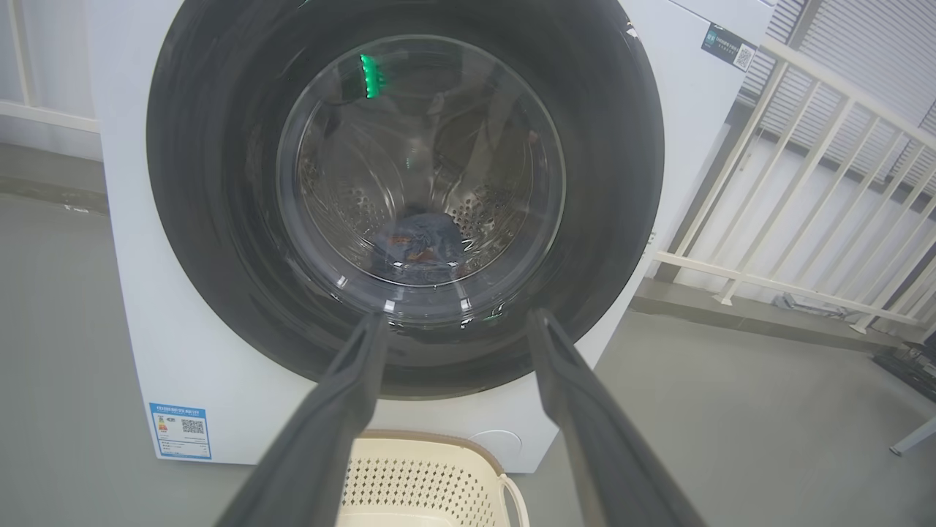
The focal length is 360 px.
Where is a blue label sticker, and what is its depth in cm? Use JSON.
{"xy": [180, 423], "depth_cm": 44.9}
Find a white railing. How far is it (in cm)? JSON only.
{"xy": [843, 247], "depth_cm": 171.0}
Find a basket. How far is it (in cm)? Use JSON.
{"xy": [427, 480], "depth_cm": 52.6}
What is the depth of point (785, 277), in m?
1.756
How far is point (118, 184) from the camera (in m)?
0.308
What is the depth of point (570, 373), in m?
0.076
